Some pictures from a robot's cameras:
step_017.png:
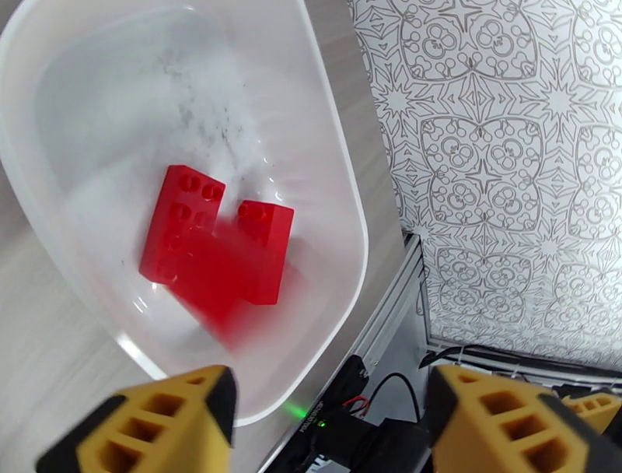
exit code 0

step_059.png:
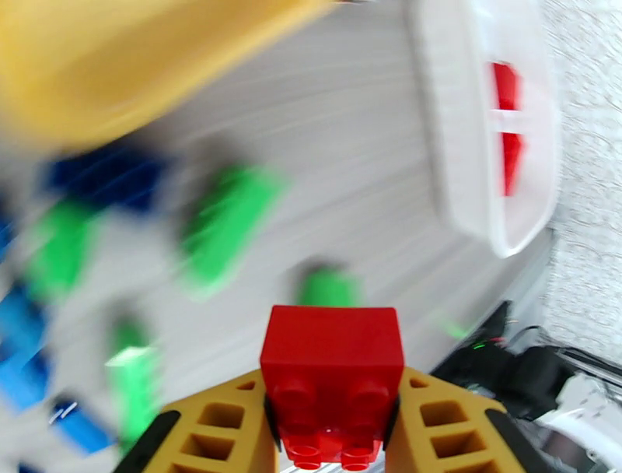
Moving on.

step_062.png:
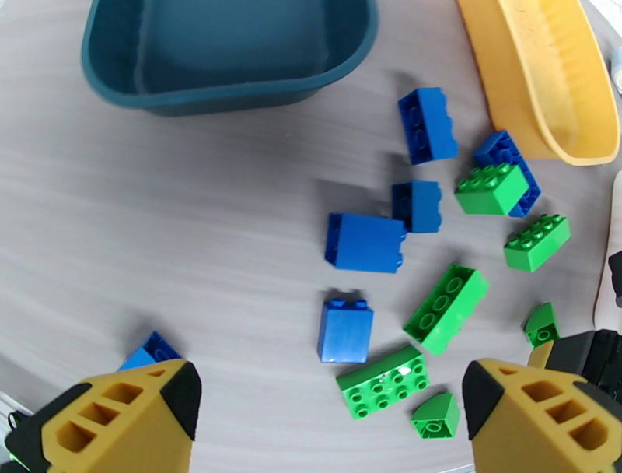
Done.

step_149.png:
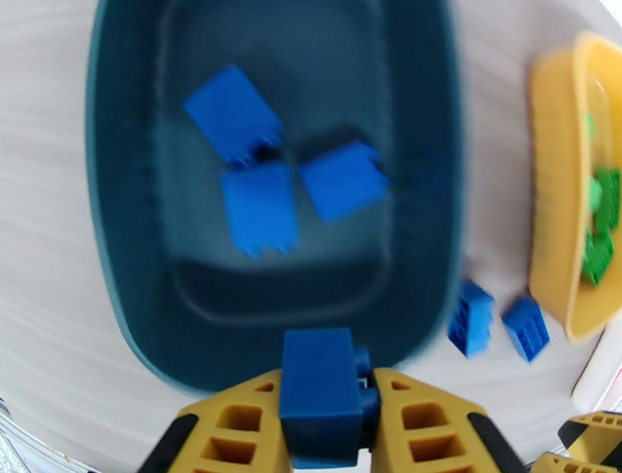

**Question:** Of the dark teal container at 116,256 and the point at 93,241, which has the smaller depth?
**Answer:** the dark teal container at 116,256

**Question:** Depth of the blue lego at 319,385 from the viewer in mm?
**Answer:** 70 mm

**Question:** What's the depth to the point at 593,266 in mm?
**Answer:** 232 mm

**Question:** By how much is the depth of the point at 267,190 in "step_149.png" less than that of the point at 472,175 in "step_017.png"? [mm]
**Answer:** 231 mm

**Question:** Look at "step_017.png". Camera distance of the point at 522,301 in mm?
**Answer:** 453 mm

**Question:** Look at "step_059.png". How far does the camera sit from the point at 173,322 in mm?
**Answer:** 168 mm

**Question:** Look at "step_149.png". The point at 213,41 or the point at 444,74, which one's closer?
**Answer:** the point at 444,74

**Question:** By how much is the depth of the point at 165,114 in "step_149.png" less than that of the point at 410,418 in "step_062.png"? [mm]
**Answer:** 79 mm

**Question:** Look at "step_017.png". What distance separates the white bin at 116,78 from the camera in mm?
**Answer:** 130 mm

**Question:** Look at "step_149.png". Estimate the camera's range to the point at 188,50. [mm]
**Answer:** 154 mm

